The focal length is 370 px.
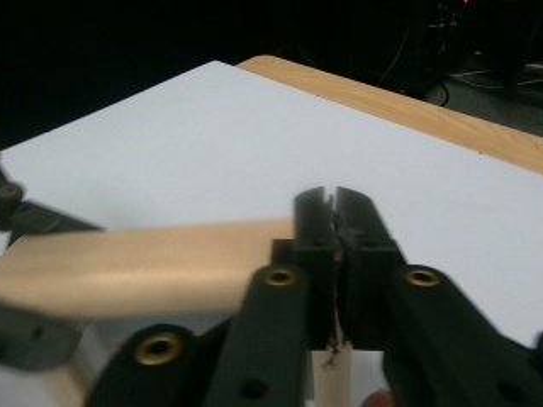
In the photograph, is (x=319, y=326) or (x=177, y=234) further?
(x=177, y=234)

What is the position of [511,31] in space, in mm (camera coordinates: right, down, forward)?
(1000, -718, 1468)

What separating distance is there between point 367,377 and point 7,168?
0.402 metres

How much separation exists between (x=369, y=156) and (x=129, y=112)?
0.299 metres

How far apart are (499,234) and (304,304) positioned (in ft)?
0.860

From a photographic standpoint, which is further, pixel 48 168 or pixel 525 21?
pixel 525 21

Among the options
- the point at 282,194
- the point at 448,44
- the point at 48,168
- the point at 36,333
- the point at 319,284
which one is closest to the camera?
the point at 319,284

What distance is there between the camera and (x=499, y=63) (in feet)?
5.312

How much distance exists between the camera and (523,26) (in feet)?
4.423

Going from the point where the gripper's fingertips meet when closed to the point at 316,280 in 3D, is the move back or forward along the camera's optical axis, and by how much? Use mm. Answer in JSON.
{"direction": "back", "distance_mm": 33}

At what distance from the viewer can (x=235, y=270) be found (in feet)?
0.318

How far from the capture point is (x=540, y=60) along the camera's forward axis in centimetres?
163.8

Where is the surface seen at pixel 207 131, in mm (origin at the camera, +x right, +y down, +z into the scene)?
(-70, -80, 415)

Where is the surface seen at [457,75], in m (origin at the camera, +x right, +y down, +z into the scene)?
(0.916, -0.632, 1.758)

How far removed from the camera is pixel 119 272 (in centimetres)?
10.2

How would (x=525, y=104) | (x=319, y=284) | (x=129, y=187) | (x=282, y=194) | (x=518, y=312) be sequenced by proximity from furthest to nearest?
(x=525, y=104), (x=129, y=187), (x=282, y=194), (x=518, y=312), (x=319, y=284)

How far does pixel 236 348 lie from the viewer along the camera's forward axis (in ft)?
0.180

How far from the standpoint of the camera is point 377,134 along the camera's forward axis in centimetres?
37.8

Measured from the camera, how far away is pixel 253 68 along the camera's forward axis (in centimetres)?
57.4

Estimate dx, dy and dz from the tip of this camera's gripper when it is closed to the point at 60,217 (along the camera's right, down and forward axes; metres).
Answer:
(-0.098, -0.001, 0.037)

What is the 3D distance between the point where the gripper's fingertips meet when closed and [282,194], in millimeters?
214

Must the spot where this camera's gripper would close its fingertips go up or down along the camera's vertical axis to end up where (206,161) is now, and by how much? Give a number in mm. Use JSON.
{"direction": "up", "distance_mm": 48}

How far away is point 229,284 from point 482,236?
0.241m

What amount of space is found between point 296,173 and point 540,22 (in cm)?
148.7

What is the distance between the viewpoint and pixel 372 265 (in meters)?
0.075

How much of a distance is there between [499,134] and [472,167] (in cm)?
10.4

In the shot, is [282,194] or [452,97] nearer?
[282,194]
